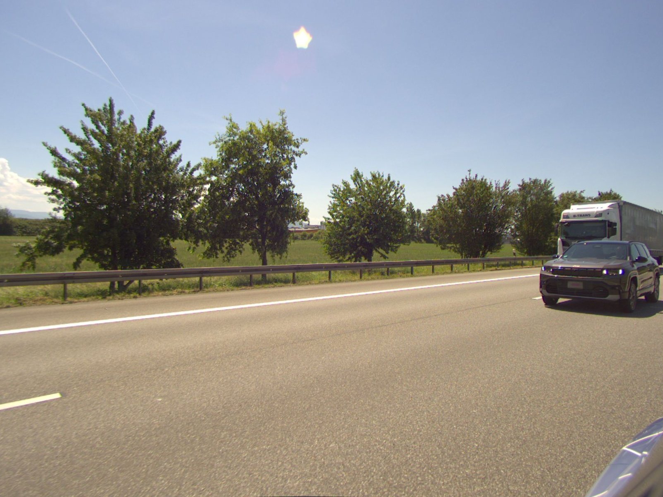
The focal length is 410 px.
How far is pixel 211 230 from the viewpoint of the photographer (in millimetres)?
19399

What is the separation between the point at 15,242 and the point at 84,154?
3.83 m

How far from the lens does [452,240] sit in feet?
107

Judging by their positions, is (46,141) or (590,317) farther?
(46,141)

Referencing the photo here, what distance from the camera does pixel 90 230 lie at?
45.4 ft

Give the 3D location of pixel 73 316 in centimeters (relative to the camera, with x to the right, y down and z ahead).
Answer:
(-525, 133, 809)

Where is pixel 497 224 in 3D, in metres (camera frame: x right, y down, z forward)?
(13.71, -1.92, 35.04)

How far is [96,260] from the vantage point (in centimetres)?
1502

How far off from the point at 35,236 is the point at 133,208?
3316 mm

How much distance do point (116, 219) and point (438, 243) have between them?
26451mm

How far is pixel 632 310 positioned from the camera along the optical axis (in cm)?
973

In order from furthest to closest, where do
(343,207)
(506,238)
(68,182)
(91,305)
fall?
1. (506,238)
2. (343,207)
3. (68,182)
4. (91,305)

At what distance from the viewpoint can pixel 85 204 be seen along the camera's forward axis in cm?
1366

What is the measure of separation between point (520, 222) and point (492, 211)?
11434mm

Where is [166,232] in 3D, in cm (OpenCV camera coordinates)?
(-658, -59, 1599)

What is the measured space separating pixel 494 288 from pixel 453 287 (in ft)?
4.36

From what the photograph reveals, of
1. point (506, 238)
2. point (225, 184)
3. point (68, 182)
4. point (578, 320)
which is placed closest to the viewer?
point (578, 320)

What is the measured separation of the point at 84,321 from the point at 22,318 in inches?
50.6

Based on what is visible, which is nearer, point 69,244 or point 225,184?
point 69,244

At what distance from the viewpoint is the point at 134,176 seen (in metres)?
14.8

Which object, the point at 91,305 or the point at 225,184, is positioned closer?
the point at 91,305

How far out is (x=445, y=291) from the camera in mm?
13153

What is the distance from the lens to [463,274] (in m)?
20.7
